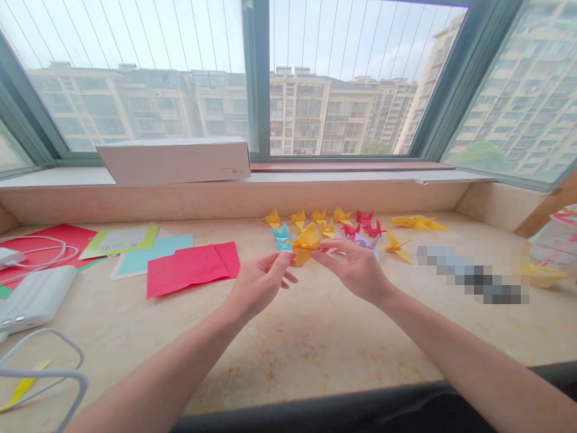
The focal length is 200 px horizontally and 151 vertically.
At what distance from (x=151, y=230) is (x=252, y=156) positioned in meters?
0.528

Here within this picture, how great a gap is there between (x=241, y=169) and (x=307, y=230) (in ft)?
1.115

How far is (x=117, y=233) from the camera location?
1.764 ft

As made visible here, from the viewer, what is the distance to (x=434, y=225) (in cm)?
64.4

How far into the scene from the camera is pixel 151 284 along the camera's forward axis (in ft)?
1.217

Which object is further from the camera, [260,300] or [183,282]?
[183,282]

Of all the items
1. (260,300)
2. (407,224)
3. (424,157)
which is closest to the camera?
(260,300)

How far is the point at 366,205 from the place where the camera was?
71.7 centimetres

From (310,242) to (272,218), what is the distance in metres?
0.317

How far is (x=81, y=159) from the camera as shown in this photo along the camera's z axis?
0.700m

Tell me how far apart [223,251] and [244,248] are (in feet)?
0.168

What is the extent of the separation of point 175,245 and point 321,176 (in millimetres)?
540

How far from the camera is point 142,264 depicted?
0.428 meters

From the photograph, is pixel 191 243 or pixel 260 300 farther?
pixel 191 243

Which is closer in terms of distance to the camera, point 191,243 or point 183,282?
point 183,282

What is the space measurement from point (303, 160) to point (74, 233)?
0.835m

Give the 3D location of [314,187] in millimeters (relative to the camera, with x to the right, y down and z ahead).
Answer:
(86, -128, 667)

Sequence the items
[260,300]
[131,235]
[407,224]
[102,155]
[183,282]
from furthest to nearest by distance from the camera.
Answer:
[407,224], [131,235], [102,155], [183,282], [260,300]

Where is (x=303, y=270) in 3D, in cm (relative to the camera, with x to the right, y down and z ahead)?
(3.1, 15.3, 43.6)

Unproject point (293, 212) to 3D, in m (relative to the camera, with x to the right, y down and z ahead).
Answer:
(0.015, -0.021, 0.683)

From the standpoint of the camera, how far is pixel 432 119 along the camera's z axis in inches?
33.70

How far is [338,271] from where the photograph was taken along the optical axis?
28.5cm

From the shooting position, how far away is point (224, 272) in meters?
0.412
